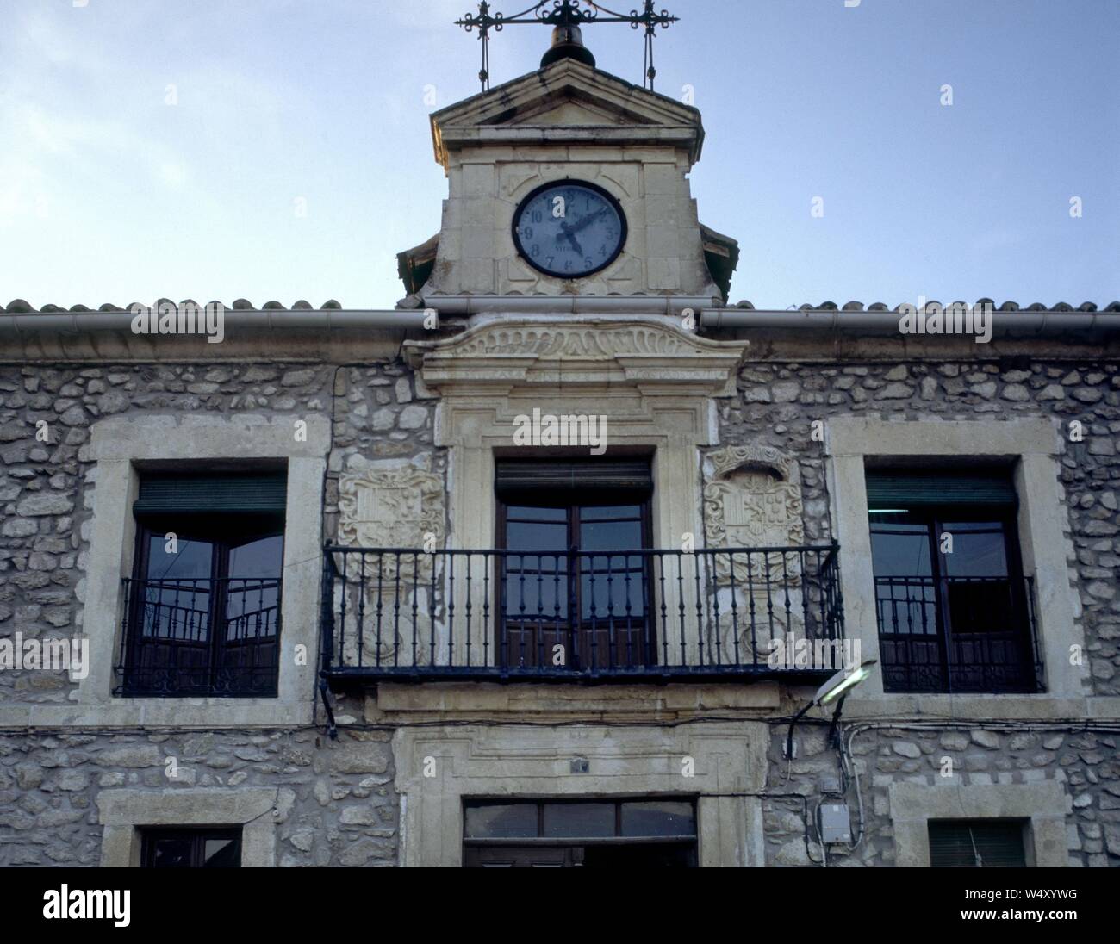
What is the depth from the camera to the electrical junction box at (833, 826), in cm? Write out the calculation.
Opposite edges: (835, 801), (835, 844)
Real span across the view: about 24.3 cm
Span in pixels = 844 - 801 = 43 px
Focal length: about 1470 px
Distance from the camera = focal length * real span / span in pixels = 1470 * 24.3 / 43 = 830.7 cm
